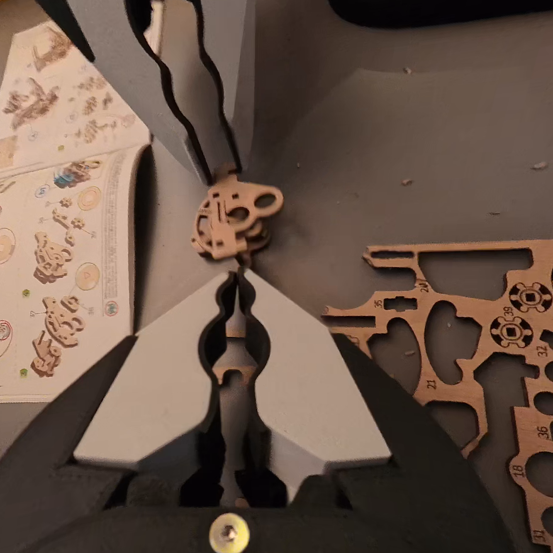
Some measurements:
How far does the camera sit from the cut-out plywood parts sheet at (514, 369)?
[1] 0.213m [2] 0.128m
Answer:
[2] 0.128m
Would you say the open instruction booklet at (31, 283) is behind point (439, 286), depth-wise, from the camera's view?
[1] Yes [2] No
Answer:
[1] Yes
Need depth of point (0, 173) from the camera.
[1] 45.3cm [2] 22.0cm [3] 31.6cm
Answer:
[2] 22.0cm
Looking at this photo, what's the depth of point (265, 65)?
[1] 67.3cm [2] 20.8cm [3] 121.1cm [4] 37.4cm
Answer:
[2] 20.8cm
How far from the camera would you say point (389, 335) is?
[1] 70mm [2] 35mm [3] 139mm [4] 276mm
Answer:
[3] 139mm
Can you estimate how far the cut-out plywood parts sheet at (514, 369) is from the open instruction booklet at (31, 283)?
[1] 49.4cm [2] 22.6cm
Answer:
[2] 22.6cm
